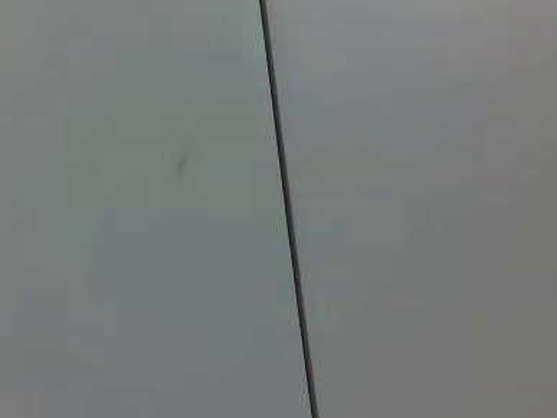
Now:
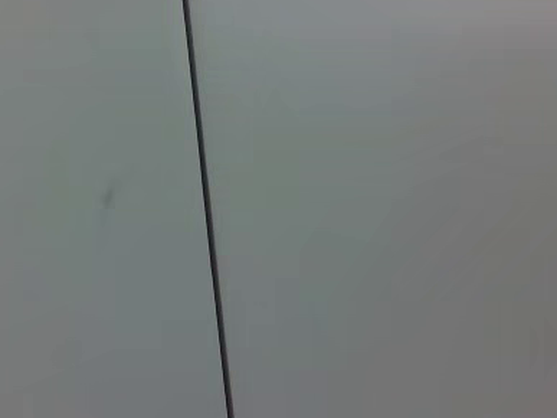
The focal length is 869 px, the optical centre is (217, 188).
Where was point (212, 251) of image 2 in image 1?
[289, 222]
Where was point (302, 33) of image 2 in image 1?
out of view
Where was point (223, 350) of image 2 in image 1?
[303, 326]
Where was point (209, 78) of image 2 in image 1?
[284, 42]
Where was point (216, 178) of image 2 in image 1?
[293, 146]
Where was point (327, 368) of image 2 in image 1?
[413, 345]
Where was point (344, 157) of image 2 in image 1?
[428, 124]
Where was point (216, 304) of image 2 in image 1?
[295, 278]
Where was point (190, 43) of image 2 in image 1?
[264, 6]
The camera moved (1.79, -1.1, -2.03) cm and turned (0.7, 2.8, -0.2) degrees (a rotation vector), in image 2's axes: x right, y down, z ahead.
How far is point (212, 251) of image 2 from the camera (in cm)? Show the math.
Match in image 1: (289, 222)
Lens distortion: small
Without the rotation = (289, 222) rotated by (-0.7, -2.8, 0.2) degrees = (246, 233)
Disparity in x = 246 - 212 = 34 px
Pixels from centre = 246 - 217 = 29 px
Depth = (focal length * move right - pixels from centre * move ahead) / disparity = (869 * 1.79 - 29 * (-2.03)) / 34 = (1555.51 - (-58.87)) / 34 = 1614.38 / 34 = 47.5 cm
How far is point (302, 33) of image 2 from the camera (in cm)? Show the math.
Match in image 1: out of view, so can't triangulate
Depth: about 51.5 cm
